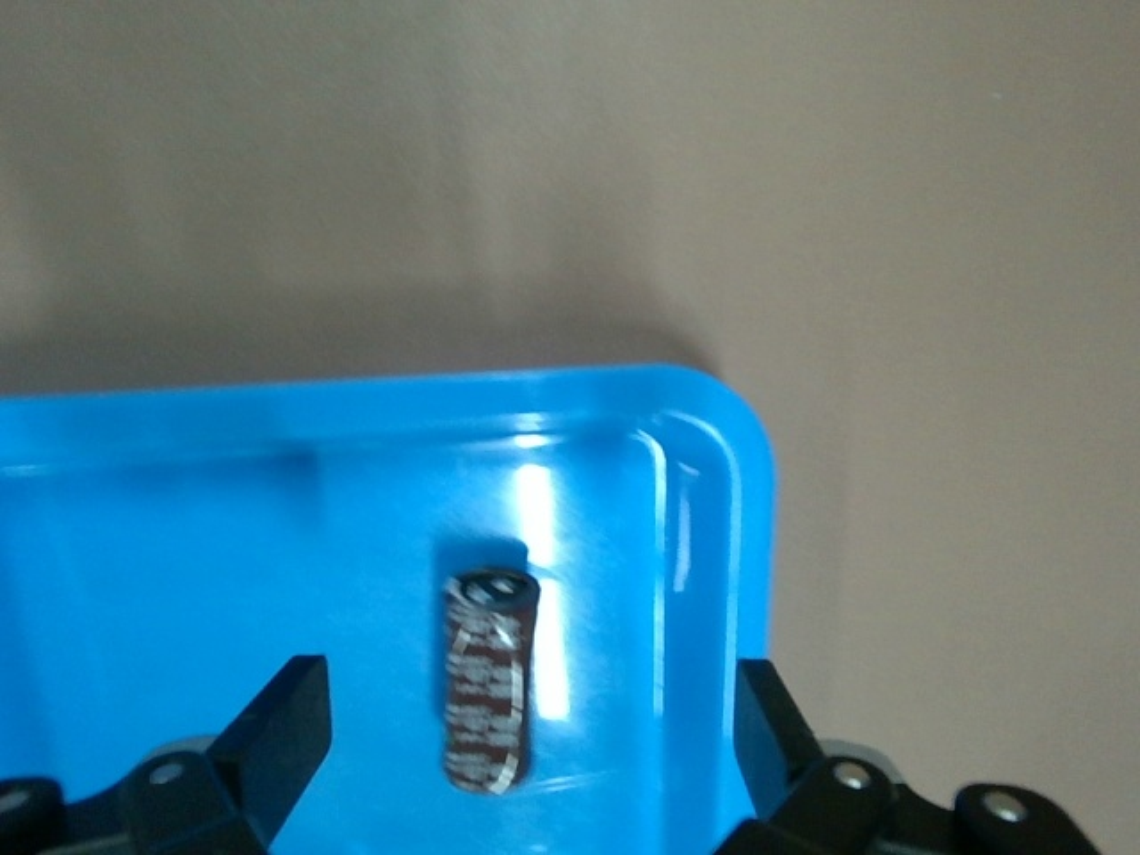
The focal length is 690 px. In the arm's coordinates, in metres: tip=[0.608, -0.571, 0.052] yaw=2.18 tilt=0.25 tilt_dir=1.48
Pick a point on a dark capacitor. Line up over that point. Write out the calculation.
Dark capacitor: at (487, 677)
Spot straight below the gripper: (518, 633)
Error right in the picture ≈ -0.009 m
Error up in the picture ≈ -0.013 m
Picture right, in the arm's axes = (cos(yaw), sin(yaw)) = (cos(2.18), sin(2.18)) = (-0.572, 0.820)
Picture up, in the arm's axes = (-sin(yaw), cos(yaw)) = (-0.820, -0.572)
Move = error right · picture right + error up · picture up = -0.009 · (-0.572, 0.820) + (-0.013) · (-0.820, -0.572) = (0.016, 0.000) m
Goal = tip + move = (0.608, -0.571) + (0.016, 0.000) = (0.624, -0.571) m
Distance to move = √(0.016² + 0.000²) = 0.016 m
Already lined up (within 0.02 m)? 0.016 < 0.02, so yes
